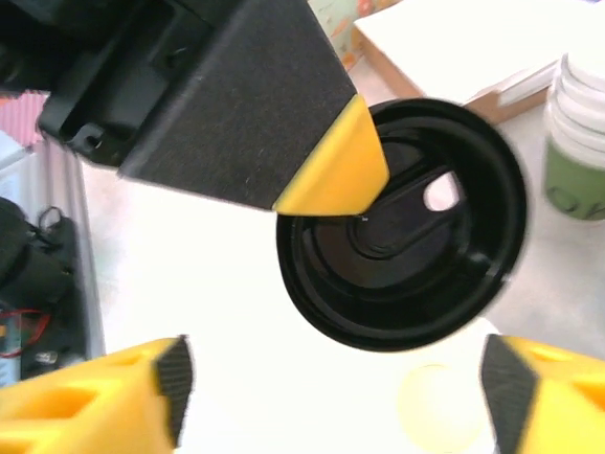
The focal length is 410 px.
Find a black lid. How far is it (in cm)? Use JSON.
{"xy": [389, 278], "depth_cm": 16.2}
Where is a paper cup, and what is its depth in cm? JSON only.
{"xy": [589, 182], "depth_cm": 30.7}
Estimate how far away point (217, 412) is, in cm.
34.9
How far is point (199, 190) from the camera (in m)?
0.096
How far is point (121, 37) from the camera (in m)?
0.092
